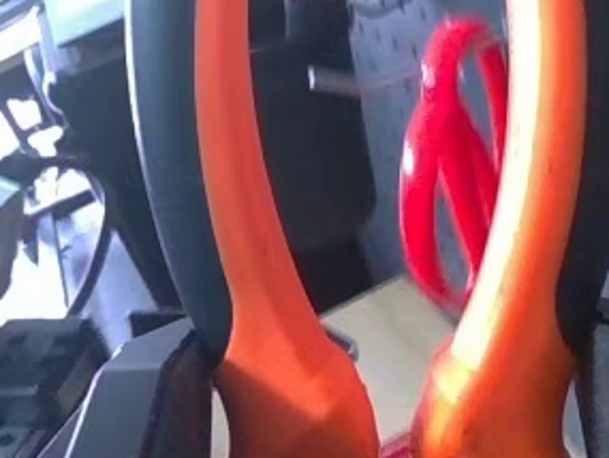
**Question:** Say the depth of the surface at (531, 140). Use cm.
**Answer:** 8.5 cm or so.

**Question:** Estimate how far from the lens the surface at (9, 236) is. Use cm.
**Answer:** Its depth is about 21.9 cm.

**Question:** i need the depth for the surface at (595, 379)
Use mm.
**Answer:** Approximately 90 mm.

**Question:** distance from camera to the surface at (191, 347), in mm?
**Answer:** Around 90 mm.

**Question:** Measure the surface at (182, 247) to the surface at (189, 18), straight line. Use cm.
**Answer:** 2.3 cm

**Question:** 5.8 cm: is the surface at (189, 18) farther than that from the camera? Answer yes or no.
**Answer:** yes

